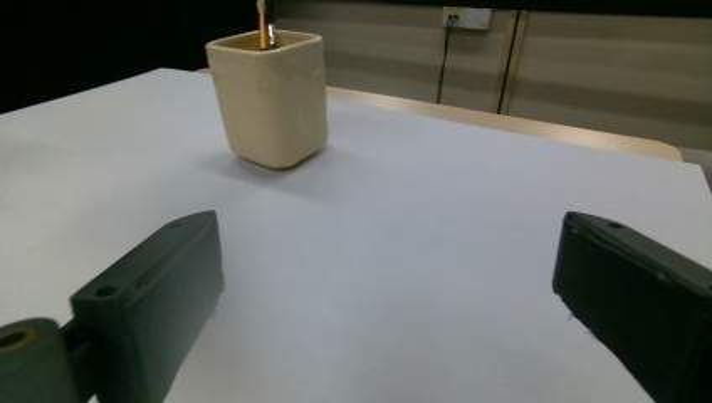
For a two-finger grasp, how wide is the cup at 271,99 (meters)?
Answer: The width of the cup at 271,99 is 0.097 m.
